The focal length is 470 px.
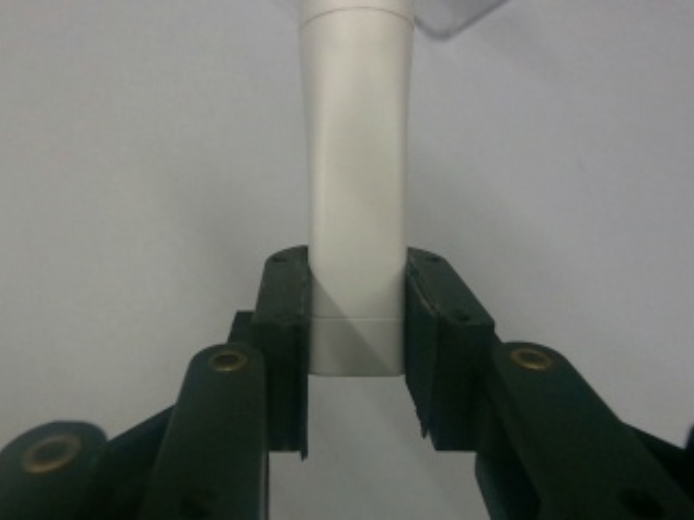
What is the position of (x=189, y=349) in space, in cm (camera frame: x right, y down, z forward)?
(-5.4, 3.1, 15.8)

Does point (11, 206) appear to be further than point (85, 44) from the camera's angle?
No

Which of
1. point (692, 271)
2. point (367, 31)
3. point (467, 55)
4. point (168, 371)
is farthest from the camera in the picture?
point (467, 55)

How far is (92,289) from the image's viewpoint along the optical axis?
6.41 inches

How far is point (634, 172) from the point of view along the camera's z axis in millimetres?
195

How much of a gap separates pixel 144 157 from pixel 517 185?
148 millimetres

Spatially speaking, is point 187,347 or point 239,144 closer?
point 187,347

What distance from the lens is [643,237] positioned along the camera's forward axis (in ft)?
0.607

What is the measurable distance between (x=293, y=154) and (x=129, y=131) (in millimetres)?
69

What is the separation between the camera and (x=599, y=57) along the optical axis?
0.215 meters

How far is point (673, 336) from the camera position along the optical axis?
0.565 feet

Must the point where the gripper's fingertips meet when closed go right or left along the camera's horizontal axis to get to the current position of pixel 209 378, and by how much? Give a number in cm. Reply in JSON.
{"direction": "left", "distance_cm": 2.0}

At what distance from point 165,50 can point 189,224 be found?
86mm

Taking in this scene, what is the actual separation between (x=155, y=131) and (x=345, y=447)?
0.142 metres

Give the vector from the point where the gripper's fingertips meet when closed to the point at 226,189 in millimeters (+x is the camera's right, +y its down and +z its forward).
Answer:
(-47, -34, 67)

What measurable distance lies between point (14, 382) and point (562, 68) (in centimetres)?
24.8

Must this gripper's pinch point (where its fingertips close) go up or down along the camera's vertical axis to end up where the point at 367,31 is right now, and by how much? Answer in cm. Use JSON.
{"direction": "up", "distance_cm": 4.3}

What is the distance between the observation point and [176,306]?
0.163 metres

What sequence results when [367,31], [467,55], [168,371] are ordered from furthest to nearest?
1. [467,55]
2. [168,371]
3. [367,31]

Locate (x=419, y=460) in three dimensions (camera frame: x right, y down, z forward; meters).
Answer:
(0.023, 0.064, 0.153)

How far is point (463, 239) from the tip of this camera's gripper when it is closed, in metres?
0.080

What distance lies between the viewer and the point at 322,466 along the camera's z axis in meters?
0.149

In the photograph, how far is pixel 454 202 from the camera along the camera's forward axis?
0.185m

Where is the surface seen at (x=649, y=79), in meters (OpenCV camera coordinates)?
(0.130, -0.078, 0.212)

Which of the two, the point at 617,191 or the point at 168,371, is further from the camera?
the point at 617,191

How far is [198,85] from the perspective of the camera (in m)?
0.196
